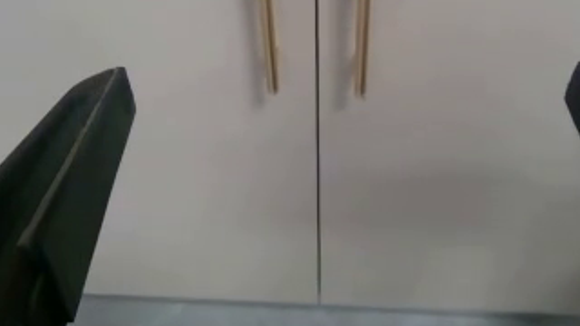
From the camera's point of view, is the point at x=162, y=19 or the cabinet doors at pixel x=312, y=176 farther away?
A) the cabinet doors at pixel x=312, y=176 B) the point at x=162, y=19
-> A
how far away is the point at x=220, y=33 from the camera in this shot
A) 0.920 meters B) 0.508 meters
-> B
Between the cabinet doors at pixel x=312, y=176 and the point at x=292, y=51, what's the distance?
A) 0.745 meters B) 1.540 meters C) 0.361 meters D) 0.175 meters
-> D
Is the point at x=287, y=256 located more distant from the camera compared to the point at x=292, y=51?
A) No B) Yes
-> B
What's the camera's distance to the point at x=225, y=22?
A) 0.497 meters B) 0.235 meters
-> A
